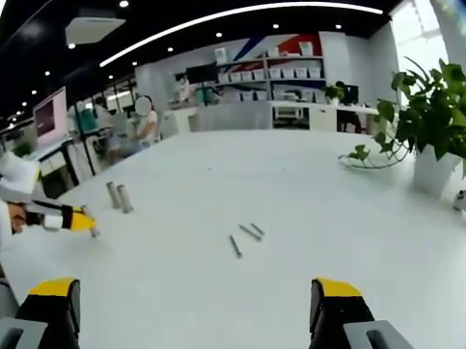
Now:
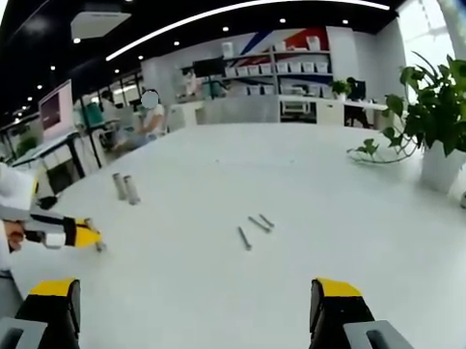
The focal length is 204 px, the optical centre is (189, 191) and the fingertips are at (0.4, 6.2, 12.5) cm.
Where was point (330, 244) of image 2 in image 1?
[321, 250]
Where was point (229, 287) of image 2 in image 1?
[222, 294]
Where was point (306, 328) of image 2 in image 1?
[305, 329]
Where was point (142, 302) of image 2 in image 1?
[137, 306]
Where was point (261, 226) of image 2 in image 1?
[253, 234]
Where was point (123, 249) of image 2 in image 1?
[118, 255]
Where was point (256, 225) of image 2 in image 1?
[247, 234]
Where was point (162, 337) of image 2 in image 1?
[158, 340]
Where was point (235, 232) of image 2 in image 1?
[227, 240]
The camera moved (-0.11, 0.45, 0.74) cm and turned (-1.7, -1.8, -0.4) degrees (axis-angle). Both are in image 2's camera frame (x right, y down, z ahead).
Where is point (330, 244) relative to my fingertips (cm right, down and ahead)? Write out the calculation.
Same point in image 1: (321, 250)
Lens distortion: too large to triangulate
Estimated depth ~ 23.2 cm
Right of the camera ~ 20.0 cm
Down from the camera ~ 7.5 cm
Offset = (right, down, depth) - fingertips = (20.0, 7.5, 23.2) - (0.4, 6.2, 12.5) = (19.6, 1.3, 10.7) cm
Between the fingers? no
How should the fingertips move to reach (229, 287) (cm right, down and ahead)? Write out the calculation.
Same point in image 1: (222, 294)
Lens distortion: too large to triangulate
Estimated depth ~ 21.8 cm
Right of the camera ~ 4.7 cm
Down from the camera ~ 11.4 cm
Offset = (right, down, depth) - fingertips = (4.7, 11.4, 21.8) - (0.4, 6.2, 12.5) = (4.3, 5.2, 9.3) cm
Between the fingers? no
